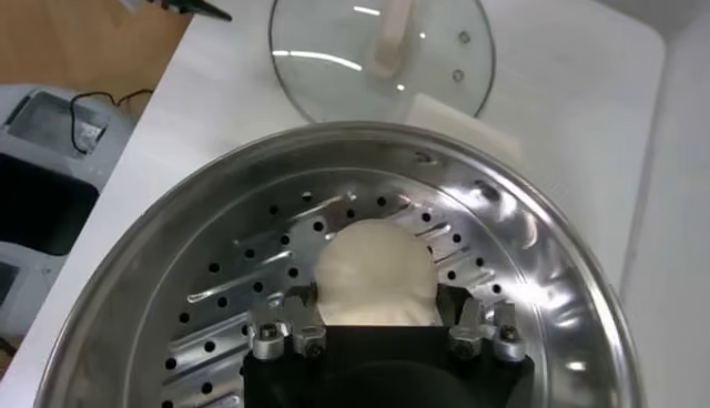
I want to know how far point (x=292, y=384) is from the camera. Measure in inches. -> 5.1 in
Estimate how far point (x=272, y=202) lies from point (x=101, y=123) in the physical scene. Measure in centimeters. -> 87.6 cm
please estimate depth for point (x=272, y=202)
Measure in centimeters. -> 24.9 cm
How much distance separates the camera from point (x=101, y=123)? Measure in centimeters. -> 88.2 cm
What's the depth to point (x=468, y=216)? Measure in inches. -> 10.0 in
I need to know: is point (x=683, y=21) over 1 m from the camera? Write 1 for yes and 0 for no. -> 0
